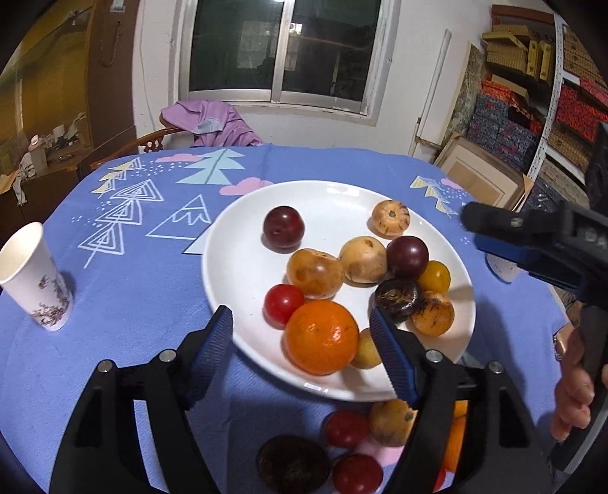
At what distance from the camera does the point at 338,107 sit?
1.20 meters

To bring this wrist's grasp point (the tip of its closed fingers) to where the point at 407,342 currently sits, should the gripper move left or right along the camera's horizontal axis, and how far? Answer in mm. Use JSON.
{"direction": "right", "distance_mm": 44}

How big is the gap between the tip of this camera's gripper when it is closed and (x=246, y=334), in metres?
0.04

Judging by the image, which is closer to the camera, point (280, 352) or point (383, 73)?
point (280, 352)

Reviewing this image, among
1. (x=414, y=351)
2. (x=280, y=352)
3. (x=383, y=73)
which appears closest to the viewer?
(x=414, y=351)

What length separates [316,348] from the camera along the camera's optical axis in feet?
0.40

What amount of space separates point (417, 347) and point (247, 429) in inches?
4.56

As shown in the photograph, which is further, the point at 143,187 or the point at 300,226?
the point at 143,187

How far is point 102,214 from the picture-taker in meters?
0.24

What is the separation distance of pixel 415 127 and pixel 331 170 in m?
1.23

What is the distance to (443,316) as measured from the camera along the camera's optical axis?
0.500 ft

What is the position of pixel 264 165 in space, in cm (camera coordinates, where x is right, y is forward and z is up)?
(-6.0, 37.3, 14.3)

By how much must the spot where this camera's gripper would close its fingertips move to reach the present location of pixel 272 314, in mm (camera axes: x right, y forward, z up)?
(-19, 25, -9)

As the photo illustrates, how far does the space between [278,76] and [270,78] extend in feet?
0.18

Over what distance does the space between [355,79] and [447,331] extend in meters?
1.44

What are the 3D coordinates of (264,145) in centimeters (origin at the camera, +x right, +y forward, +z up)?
(-7.3, 44.2, 21.4)

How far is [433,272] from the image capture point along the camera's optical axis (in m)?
0.19

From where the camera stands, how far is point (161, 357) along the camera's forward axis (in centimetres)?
6.8

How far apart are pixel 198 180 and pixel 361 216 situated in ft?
0.81

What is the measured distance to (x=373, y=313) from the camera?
0.11 metres

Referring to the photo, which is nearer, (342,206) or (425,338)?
(425,338)

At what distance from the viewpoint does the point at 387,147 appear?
1294mm

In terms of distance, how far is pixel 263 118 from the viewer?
112.1cm

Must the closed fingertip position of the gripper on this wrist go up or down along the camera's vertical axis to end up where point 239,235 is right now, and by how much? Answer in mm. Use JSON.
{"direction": "up", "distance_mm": 50}

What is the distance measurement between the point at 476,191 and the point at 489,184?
9.6cm

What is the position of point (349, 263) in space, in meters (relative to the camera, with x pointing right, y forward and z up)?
(0.042, 0.196, -0.011)

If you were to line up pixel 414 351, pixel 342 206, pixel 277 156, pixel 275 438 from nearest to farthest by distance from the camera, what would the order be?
pixel 414 351 < pixel 275 438 < pixel 342 206 < pixel 277 156
